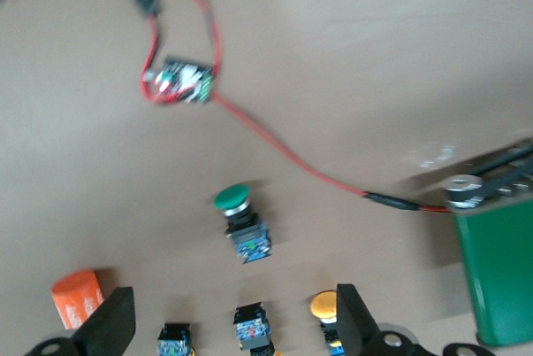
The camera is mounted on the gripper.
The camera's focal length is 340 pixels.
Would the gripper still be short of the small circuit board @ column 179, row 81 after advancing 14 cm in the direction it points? Yes
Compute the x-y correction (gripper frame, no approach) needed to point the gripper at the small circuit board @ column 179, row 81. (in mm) Left by 66 mm, then up by 125 mm
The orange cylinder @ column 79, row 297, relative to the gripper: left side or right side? Left
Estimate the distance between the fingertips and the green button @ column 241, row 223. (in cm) Around 19.3 cm
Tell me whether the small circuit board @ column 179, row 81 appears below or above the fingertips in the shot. Above
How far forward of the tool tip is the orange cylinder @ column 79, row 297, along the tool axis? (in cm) Around 20.2 cm
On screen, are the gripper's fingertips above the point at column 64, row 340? Yes
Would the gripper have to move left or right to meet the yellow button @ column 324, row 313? Right
